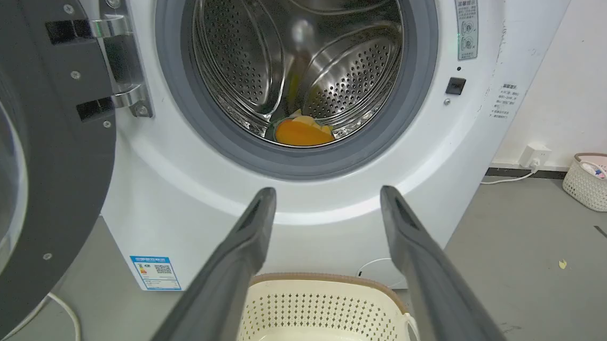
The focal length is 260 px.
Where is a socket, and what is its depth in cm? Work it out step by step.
Pixel: (537, 152)
Edge pixels: (529, 167), (541, 144)
Apparent size = sqrt((541 - 529)^2 + (167 - 144)^2) = 26 px
True size ≈ 10.4 cm
Depth = focal length * true size / apparent size = 260 * 10.4 / 26 = 104.0 cm
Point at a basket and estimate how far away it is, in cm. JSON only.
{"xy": [604, 195], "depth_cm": 97.9}
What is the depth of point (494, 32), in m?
0.305
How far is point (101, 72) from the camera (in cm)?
26.1
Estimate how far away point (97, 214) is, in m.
0.304
